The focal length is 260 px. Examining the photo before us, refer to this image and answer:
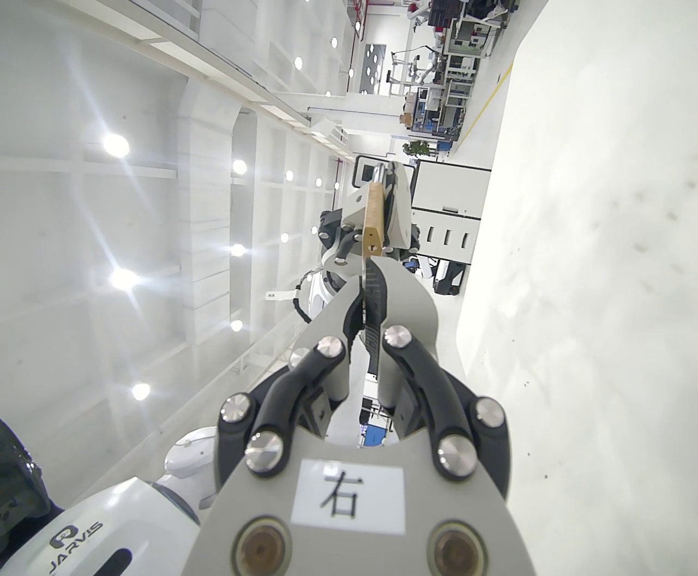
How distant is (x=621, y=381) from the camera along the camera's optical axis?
164mm

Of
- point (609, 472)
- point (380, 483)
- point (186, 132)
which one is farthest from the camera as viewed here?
point (186, 132)

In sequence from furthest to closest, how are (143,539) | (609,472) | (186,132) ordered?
(186,132) → (143,539) → (609,472)

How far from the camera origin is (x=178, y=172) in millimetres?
3508

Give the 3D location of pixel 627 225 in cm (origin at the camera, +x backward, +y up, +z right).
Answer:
(-17.8, 3.5, 19.6)

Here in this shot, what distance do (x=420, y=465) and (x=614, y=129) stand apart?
28.9 centimetres

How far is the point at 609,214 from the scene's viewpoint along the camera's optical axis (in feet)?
0.65

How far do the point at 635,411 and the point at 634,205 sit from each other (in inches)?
5.39

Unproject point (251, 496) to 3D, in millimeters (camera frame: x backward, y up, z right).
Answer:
(-56, -50, -23)

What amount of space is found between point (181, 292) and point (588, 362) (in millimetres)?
4763

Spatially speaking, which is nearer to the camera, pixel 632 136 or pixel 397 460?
pixel 397 460

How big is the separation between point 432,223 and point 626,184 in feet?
5.99

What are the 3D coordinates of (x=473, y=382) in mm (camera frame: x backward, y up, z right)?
(-447, -186, 207)

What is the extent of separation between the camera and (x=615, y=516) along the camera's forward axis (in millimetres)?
140

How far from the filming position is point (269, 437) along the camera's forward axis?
0.214 feet

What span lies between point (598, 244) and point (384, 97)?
7.54m

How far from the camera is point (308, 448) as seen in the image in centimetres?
6.6

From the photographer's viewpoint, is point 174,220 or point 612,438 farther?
point 174,220

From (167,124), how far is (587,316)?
471.7cm

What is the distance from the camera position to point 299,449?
6.5 centimetres

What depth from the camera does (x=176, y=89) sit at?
10.795 feet

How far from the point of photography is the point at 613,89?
20.3 centimetres

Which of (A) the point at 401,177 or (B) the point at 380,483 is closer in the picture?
(B) the point at 380,483
